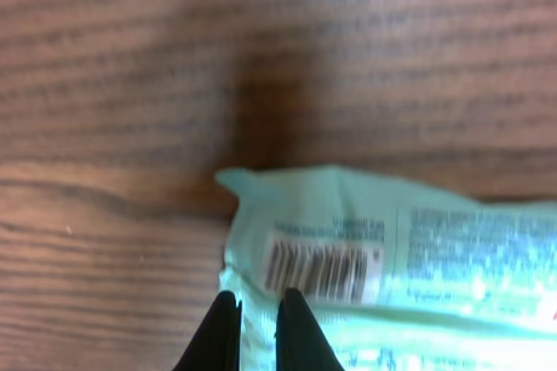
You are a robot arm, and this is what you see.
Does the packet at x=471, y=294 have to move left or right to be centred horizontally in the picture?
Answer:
left
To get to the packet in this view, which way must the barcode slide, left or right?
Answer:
right
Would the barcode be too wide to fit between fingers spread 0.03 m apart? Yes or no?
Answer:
no
